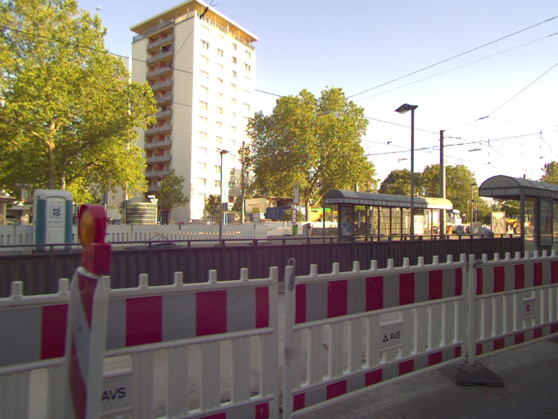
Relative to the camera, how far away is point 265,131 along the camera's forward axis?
5089cm

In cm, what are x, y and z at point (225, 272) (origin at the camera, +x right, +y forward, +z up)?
(-100, 714, -112)

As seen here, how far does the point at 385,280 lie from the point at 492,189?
971 centimetres

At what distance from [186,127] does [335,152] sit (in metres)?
32.9

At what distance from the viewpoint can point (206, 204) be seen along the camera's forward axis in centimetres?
6587

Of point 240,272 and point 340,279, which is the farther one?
point 340,279

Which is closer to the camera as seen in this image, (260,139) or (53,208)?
(53,208)

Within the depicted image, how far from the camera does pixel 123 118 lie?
29407mm

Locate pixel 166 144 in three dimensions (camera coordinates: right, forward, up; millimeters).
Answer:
(-22020, 73874, 12026)

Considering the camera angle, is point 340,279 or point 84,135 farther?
point 84,135

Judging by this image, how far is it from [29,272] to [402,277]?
25.4 ft

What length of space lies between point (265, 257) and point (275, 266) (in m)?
0.34

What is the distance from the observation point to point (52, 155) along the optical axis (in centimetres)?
3103

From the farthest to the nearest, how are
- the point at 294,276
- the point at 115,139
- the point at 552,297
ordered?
the point at 115,139 → the point at 294,276 → the point at 552,297

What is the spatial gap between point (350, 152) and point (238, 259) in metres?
39.2

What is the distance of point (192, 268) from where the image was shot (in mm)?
6742

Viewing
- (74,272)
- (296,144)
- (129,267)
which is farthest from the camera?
(296,144)

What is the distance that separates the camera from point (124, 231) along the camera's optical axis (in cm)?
1652

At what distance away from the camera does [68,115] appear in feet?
108

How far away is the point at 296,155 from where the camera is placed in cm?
4611

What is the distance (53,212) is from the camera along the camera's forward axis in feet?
43.9

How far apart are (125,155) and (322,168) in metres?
23.4

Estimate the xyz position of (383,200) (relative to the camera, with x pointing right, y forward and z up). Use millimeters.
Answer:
(6528, 24876, 544)
